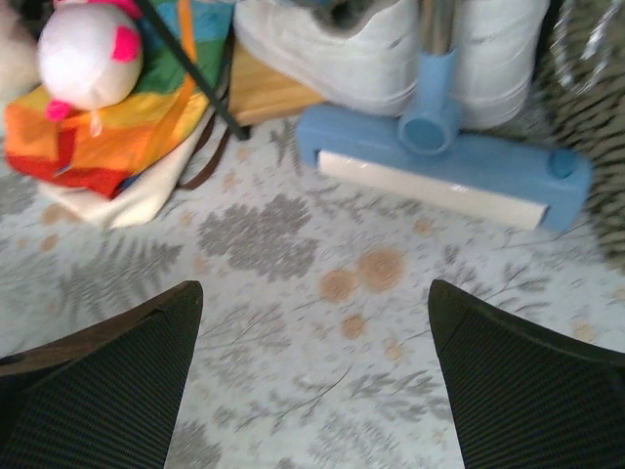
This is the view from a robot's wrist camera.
Sideways distance, fingertips to the bag located at (580, 77)? Measure in inches. Answer in a sentence.
=> The left/right gap between the gripper fingers and the bag located at (580, 77) measures 7.6 inches right.
How far ahead of your fingertips is the bag located at (580, 77), counting only the way the gripper faces? Measure in inches. Answer in a sentence.
=> Along the tool axis, the bag located at (580, 77) sits beyond the tool tip by 7.1 inches.
